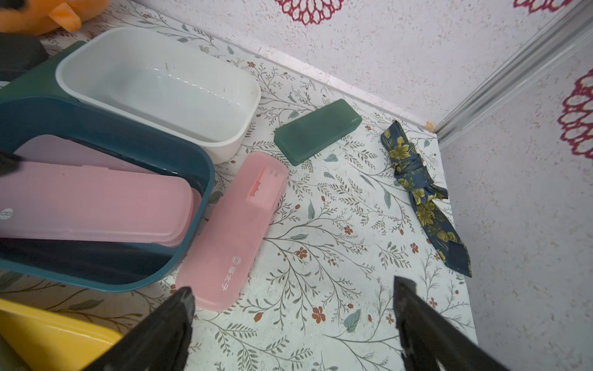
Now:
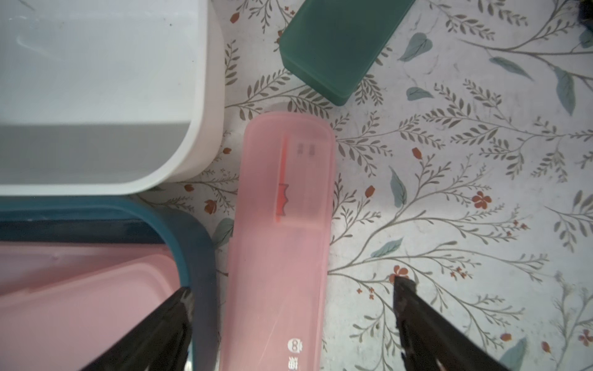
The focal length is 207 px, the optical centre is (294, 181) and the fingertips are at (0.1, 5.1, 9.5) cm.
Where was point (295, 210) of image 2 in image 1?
[259, 196]
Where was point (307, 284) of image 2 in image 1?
[250, 238]
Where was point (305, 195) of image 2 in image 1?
[266, 192]
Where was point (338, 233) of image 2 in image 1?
[276, 220]
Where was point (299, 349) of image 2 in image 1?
[234, 273]
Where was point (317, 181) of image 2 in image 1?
[274, 188]
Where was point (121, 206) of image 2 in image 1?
[192, 145]
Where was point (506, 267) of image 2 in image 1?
[355, 267]
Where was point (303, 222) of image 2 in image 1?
[261, 203]
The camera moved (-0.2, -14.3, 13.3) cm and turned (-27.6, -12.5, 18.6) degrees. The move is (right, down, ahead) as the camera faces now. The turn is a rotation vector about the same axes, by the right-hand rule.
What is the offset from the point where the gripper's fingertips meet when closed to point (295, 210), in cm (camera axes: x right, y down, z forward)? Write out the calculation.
In image 1: (259, 196)
Lens distortion: small
Corrected for the turn = (259, 196) rotated by (27.6, 12.5, -18.6) degrees = (294, 97)
Parallax in y = 97 − 210 = -113 px
Pixels from centre = 97 − 181 = -84 px
Depth = (focal length × move down − pixels from centre × move ahead) / parallax = (207 × (-14.3) − (-84) × 13.3) / (-113) = (-2960.1 − (-1117.2)) / (-113) = -1842.9 / (-113) = 16.3 cm
Right of the camera ≈ 0.1 cm
Down from the camera ≈ 2.1 cm
Offset = (right, down, depth) − fingertips = (0.1, 2.1, 16.3) − (0.1, 5.1, 9.5) = (0.0, -3.0, 6.8) cm
Between the fingers? no
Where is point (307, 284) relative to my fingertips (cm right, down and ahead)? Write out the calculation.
In image 1: (250, 238)
Lens distortion: small
Corrected for the turn = (250, 238) rotated by (27.6, 12.5, -18.6) degrees = (300, 141)
Parallax in y = 141 − 284 = -143 px
Pixels from centre = 141 − 181 = -40 px
Depth = (focal length × move down − pixels from centre × move ahead) / parallax = (207 × (-14.3) − (-40) × 13.3) / (-143) = (-2960.1 − (-532)) / (-143) = -2428.1 / (-143) = 17.0 cm
Right of the camera ≈ 1.1 cm
Down from the camera ≈ 7.9 cm
Offset = (right, down, depth) − fingertips = (1.1, 7.9, 17.0) − (0.1, 5.1, 9.5) = (1.0, 2.8, 7.5) cm
Between the fingers? no
